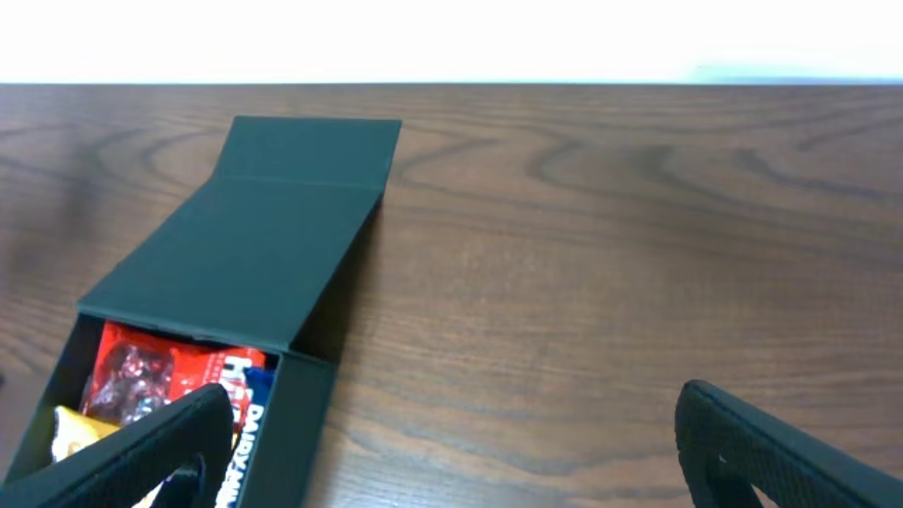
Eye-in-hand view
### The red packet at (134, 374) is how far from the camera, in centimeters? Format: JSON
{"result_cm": 35.9}

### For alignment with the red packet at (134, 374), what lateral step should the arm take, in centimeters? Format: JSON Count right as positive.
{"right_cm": -24.9}

